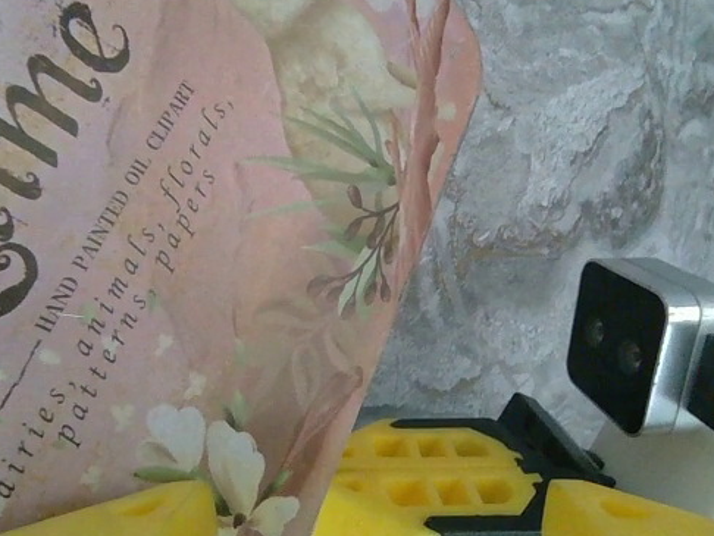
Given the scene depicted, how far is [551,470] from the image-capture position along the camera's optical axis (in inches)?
6.28

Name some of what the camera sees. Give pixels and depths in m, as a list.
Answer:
- pink box (144, 237): 0.091 m

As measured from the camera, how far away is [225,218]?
0.100m

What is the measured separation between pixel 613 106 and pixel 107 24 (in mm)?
320

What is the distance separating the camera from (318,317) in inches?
4.28

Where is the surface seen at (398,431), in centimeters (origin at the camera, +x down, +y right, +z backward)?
(4.9, 1.3, -17.1)

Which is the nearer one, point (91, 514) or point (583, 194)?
point (91, 514)

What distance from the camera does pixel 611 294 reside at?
0.529 feet

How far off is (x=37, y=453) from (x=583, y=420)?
288 mm

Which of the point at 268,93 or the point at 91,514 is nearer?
the point at 91,514

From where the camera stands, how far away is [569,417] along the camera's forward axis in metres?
0.298

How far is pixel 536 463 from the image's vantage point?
0.162m

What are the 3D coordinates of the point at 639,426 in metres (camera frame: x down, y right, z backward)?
(0.042, 0.074, -0.147)

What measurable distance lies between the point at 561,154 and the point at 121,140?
0.265 m

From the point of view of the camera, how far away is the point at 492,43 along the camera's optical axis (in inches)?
10.97

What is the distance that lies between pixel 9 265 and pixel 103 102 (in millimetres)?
28

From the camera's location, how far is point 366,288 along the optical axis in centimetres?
11.5
